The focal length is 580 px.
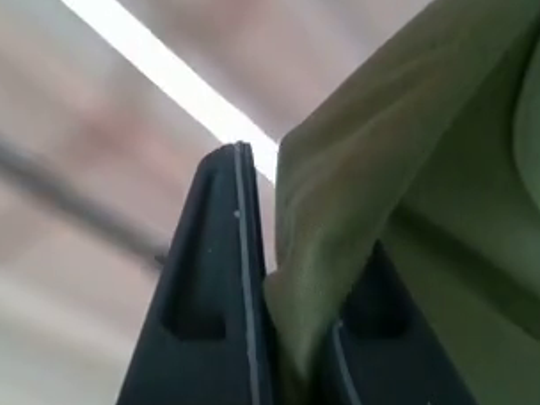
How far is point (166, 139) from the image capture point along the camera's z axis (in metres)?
0.808

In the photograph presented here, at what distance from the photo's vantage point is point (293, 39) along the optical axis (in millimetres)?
788

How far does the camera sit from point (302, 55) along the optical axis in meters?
0.805

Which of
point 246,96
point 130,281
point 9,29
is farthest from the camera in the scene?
point 130,281

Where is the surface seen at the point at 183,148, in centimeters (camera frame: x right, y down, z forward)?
(-12.7, -8.0, 82.2)

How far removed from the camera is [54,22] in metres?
0.642

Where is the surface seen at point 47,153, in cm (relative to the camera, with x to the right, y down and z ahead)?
(-29.5, -6.6, 73.9)

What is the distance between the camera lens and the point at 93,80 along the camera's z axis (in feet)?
2.334

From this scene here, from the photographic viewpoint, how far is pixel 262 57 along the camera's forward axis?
0.777 meters

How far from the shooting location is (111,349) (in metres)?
1.033

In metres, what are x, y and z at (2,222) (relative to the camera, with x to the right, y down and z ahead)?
(-0.378, 0.027, 0.787)

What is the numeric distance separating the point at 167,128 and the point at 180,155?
5.3cm

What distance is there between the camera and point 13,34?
2.118 feet

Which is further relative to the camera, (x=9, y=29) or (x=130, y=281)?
(x=130, y=281)

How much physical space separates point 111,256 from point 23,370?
0.940ft

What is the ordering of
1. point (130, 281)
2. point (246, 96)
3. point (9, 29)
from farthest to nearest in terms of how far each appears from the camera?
1. point (130, 281)
2. point (246, 96)
3. point (9, 29)

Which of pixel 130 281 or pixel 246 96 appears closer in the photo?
pixel 246 96

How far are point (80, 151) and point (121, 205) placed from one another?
0.340 feet

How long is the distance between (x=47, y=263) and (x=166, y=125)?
0.937 ft

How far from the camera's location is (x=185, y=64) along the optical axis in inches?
28.87

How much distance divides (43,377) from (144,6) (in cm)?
68.8

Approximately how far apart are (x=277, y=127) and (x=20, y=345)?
1.846 ft
